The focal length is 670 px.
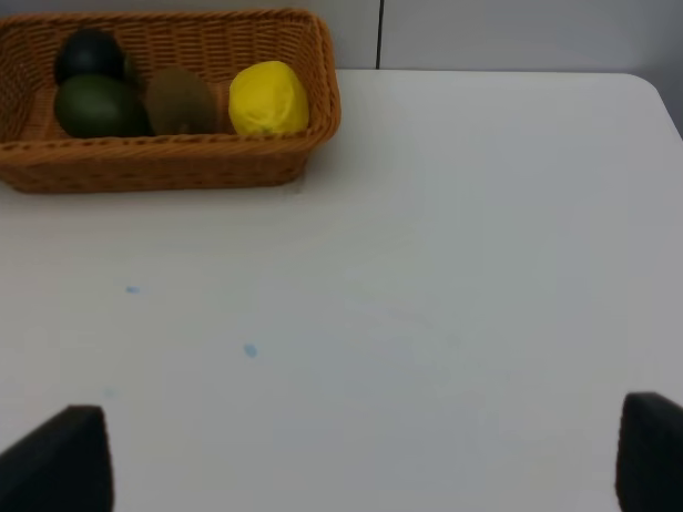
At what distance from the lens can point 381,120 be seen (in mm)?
555

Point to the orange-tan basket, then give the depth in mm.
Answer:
(167, 160), 445 mm

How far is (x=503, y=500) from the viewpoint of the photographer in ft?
1.121

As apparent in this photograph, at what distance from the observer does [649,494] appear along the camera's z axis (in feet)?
0.353

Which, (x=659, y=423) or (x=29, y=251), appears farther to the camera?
(x=29, y=251)

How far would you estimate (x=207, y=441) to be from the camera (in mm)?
360

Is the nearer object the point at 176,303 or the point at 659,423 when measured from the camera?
the point at 659,423

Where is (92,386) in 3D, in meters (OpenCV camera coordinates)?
(-0.141, 0.074, 0.382)

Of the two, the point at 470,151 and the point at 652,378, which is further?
the point at 470,151

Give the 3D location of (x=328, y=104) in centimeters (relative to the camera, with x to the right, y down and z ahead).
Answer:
(-0.9, -10.6, 47.0)

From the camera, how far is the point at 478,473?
0.351m

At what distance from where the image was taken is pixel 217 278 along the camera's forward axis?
437 millimetres

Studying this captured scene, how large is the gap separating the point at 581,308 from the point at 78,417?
37.1 cm

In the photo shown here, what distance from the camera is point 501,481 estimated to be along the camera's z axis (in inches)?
13.71

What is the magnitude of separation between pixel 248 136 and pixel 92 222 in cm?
13.0

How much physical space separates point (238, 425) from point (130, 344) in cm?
8.8

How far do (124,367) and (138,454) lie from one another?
0.187 ft

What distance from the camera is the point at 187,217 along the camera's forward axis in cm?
47.5
